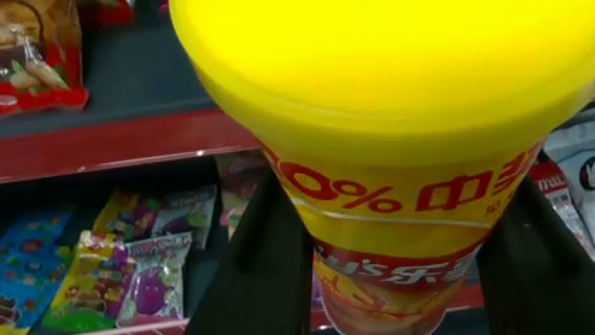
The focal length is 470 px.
- camera depth of point (351, 182): 2.4in
- estimated 3D distance, point (328, 141) to point (112, 156): 15.8in
- shallower of point (108, 3) and point (581, 163): point (108, 3)
- point (443, 188) distance from lens: 2.4in
- distance from camera to point (284, 244): 3.3in
